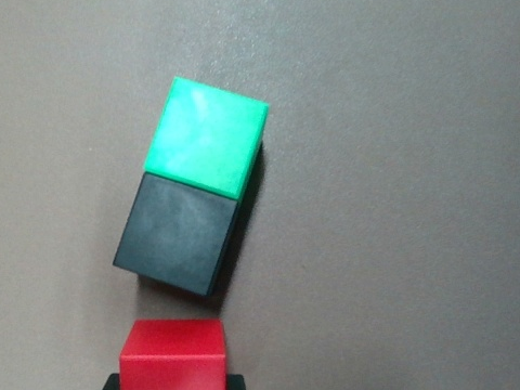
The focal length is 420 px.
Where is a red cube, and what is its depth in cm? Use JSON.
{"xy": [173, 382], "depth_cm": 13.7}
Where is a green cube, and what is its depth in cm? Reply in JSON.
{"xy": [208, 138], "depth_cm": 15.3}
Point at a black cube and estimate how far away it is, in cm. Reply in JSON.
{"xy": [177, 233], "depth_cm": 15.3}
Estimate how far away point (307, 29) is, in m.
0.18
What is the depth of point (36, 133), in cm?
19.4
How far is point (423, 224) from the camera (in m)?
0.17
